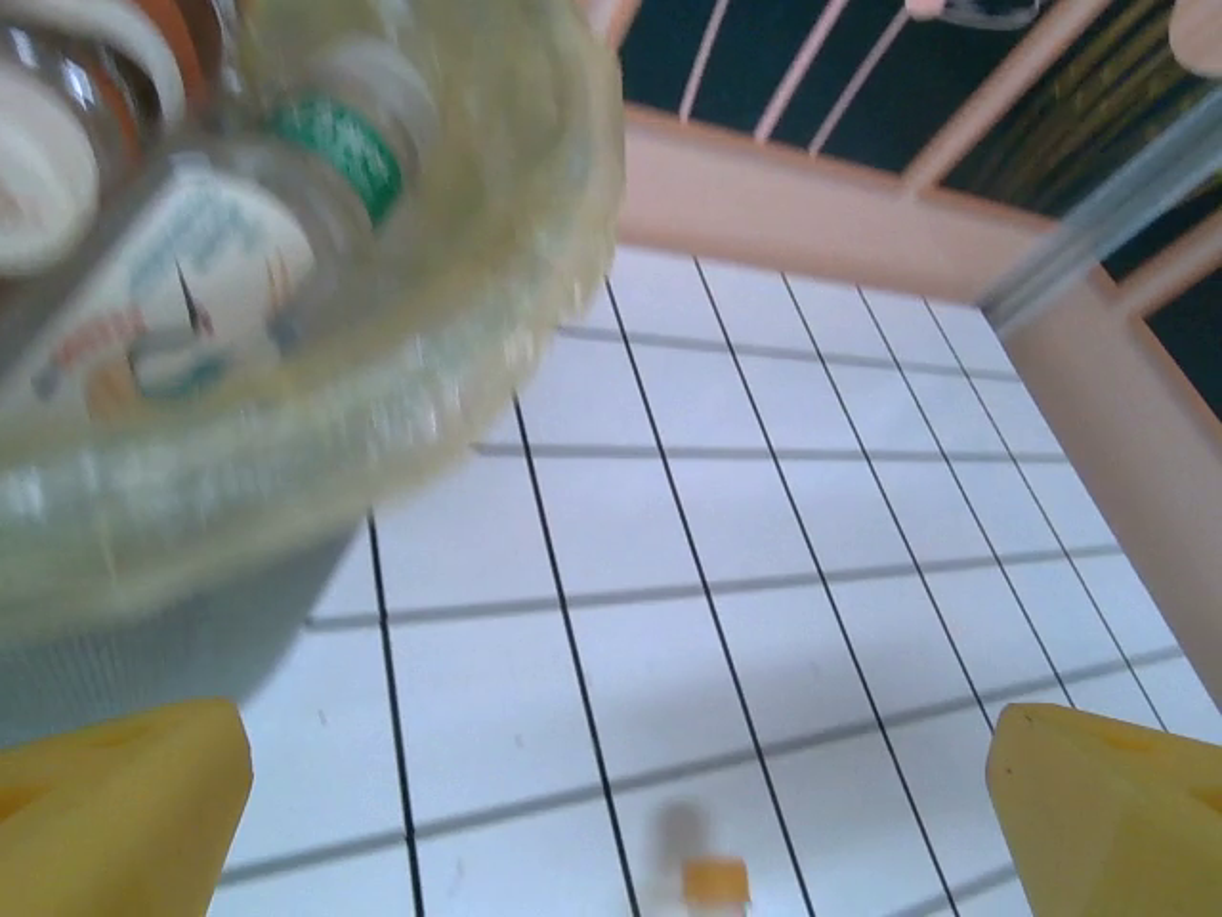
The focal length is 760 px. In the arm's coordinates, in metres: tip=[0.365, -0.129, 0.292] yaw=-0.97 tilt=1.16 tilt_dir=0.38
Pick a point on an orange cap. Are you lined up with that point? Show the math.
Orange cap: at (716, 883)
Where the gripper would land if it went straight down: below the picture
Error right in the picture ≈ 0.168 m
Error up in the picture ≈ 0.023 m
Picture right, in the arm's axes = (cos(yaw), sin(yaw)) = (cos(-0.97), sin(-0.97)) = (0.565, -0.825)
Picture up, in the arm's axes = (-sin(yaw), cos(yaw)) = (0.825, 0.565)
Move = error right · picture right + error up · picture up = 0.168 · (0.565, -0.825) + 0.023 · (0.825, 0.565) = (0.114, -0.126) m
Target = tip + move = (0.365, -0.129) + (0.114, -0.126) = (0.479, -0.255) m
Length of the move = √(0.114² + (-0.126)²) = 0.170 m
Lined up (within 0.02 m)? 0.170 ≥ 0.02, so no
